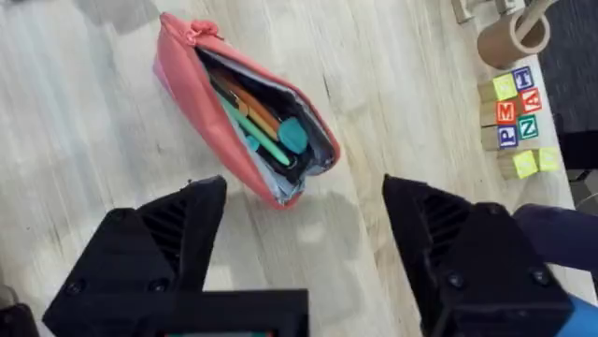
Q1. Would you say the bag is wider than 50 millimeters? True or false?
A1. true

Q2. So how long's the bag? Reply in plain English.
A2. The longest side of the bag is approximately 209 millimeters.

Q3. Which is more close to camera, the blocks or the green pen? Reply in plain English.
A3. Of the green pen and the blocks, the one nearer the lens is the green pen.

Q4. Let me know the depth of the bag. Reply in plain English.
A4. The bag lies at roughly 330 millimeters from the camera.

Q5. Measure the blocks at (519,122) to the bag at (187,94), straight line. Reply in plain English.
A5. The blocks and the bag are 409 millimeters apart.

